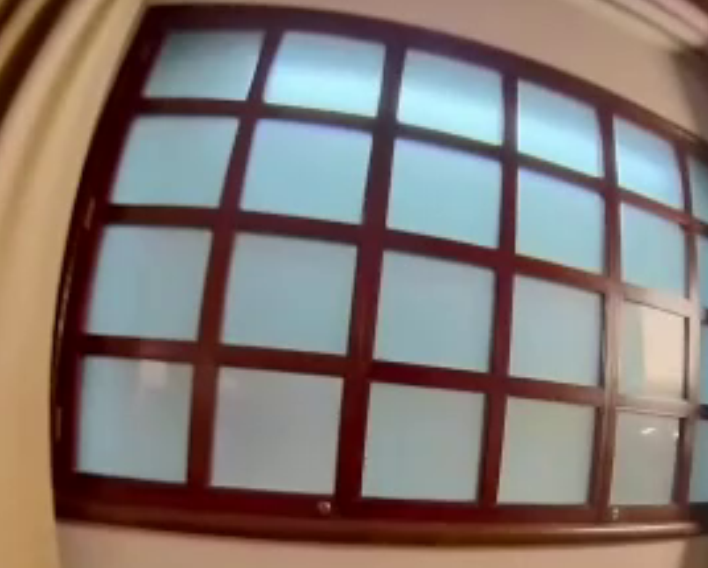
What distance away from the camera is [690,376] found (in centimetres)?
79.7

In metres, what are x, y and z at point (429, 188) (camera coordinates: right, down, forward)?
(0.155, -0.206, 0.878)

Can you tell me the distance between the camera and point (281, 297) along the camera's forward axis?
30.93 inches

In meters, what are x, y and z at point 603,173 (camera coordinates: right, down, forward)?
(0.611, -0.320, 0.947)

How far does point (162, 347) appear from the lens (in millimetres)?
743

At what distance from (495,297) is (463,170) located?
29.4cm

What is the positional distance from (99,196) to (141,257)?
0.182 m

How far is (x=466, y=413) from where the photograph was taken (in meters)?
0.736

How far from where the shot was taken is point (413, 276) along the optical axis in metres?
0.816

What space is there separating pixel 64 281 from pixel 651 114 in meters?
1.526

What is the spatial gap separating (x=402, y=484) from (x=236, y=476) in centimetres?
32.0

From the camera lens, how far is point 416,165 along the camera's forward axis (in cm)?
89.4

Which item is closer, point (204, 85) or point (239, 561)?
point (239, 561)

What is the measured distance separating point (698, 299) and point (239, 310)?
1.131m

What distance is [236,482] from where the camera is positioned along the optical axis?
2.210 ft

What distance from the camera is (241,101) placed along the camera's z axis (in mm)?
916

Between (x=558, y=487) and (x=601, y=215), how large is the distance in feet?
2.176

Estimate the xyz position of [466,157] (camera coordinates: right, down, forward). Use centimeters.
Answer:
(24.1, -29.2, 91.2)

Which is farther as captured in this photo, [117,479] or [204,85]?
[204,85]

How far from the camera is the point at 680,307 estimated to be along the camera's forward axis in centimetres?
85.5

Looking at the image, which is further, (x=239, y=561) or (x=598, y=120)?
(x=598, y=120)
